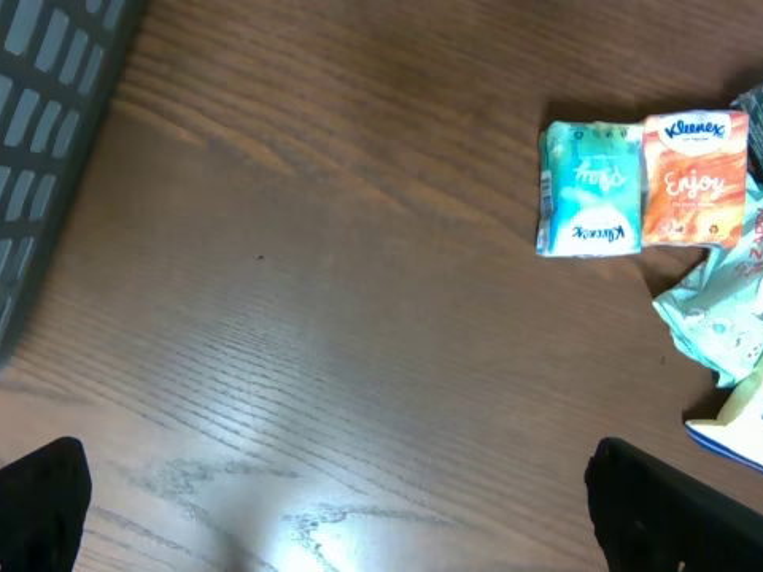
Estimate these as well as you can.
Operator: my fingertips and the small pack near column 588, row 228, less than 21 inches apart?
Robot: yes
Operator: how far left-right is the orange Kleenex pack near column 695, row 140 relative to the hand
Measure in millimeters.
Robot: Roughly 198 millimeters right for the orange Kleenex pack near column 695, row 140.
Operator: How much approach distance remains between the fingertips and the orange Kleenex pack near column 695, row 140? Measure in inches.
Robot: About 8.5 inches.
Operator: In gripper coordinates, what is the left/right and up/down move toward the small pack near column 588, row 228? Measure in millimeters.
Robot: In the gripper frame, pointing the fingers straight at the small pack near column 588, row 228 calls for a shift of 143 millimeters right and 24 millimeters down.
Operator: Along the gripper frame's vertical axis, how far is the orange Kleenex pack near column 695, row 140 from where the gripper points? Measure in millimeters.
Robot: The up/down move of the end effector in its own frame that lines it up with the orange Kleenex pack near column 695, row 140 is 21 millimeters up.
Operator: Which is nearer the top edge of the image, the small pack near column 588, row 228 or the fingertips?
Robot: The small pack near column 588, row 228 is nearer the top of the image than the fingertips.
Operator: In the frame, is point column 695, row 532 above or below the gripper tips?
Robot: In the frame, point column 695, row 532 is below the gripper tips.
